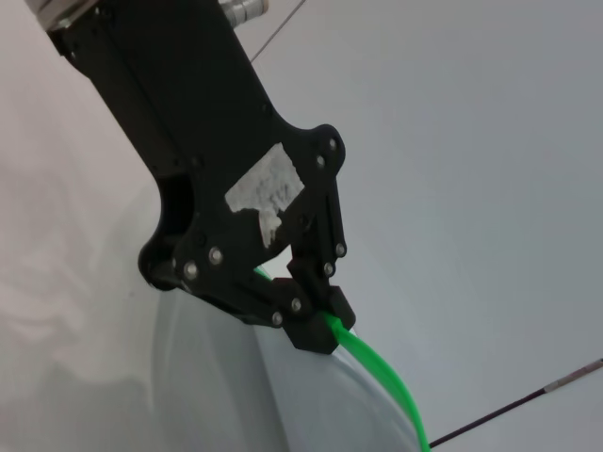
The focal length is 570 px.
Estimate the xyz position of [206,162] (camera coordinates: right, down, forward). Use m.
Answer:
(-0.025, -0.016, 0.143)

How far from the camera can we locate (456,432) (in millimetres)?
448

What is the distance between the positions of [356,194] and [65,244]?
10.88 inches

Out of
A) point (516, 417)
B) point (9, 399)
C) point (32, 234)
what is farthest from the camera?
point (516, 417)

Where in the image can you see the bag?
(311, 400)

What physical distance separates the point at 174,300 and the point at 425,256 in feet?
0.713

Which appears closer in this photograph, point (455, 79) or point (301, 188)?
point (301, 188)

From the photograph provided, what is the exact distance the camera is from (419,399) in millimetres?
473

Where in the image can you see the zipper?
(377,369)

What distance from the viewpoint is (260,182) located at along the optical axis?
6.02 inches

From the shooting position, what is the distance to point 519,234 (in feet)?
1.416

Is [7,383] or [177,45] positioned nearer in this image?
[177,45]

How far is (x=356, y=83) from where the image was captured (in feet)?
1.797

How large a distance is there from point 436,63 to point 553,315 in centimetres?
23.0

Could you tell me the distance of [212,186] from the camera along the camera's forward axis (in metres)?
0.144

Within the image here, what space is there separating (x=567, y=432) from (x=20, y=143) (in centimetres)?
40.9

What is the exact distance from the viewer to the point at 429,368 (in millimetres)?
469

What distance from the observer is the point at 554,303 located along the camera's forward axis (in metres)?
0.411

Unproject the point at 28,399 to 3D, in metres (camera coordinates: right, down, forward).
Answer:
(-0.130, 0.081, 0.269)
